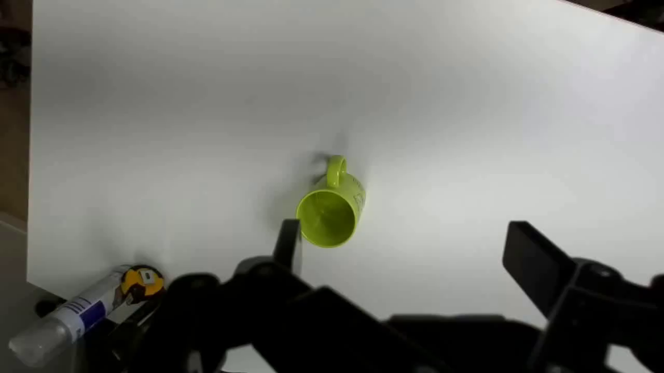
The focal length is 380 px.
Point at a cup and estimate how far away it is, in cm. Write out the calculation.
Position in the image: (327, 217)
Opposite edges: (315, 245), (346, 167)
Size in the image = √((346 − 315)² + (245 − 167)²) = 84 px
True size ≈ 12.7 cm
Distance = focal length × true size ÷ size in the image = 380 × 12.7 ÷ 84 = 57.5 cm
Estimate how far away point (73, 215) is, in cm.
73.3
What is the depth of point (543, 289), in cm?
13.2
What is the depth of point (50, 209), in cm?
74.0
